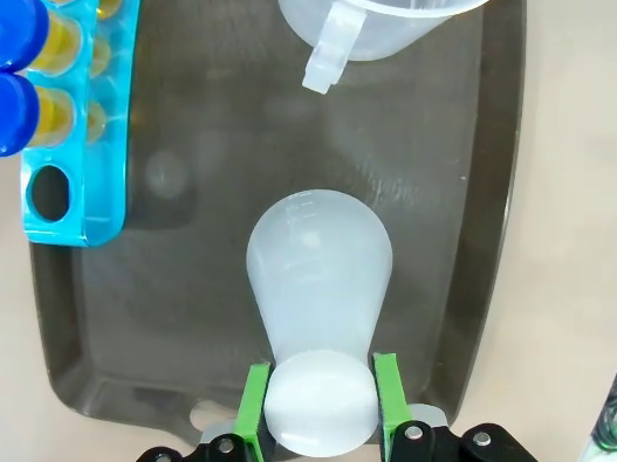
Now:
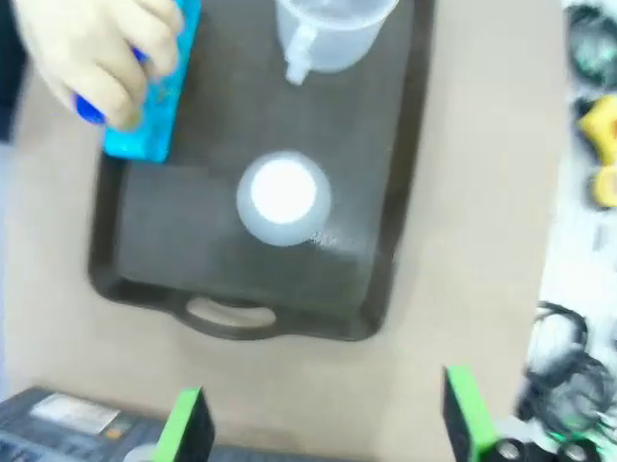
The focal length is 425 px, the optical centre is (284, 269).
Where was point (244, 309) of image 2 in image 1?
hidden
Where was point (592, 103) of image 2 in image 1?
out of view
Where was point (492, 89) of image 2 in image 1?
[595, 77]
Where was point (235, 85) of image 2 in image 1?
[218, 92]
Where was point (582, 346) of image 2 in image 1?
out of view
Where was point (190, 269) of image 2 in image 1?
[187, 366]
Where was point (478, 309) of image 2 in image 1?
[558, 370]
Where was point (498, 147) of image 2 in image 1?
[601, 163]
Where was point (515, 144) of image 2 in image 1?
out of view
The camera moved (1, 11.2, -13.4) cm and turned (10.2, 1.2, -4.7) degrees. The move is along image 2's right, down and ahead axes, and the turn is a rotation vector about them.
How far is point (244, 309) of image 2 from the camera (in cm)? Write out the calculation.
Match in image 1: hidden, so can't triangulate
Depth ≈ 40.9 cm
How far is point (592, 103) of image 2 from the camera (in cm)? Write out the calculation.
Match in image 1: out of view, so can't triangulate
Depth ≈ 48.9 cm
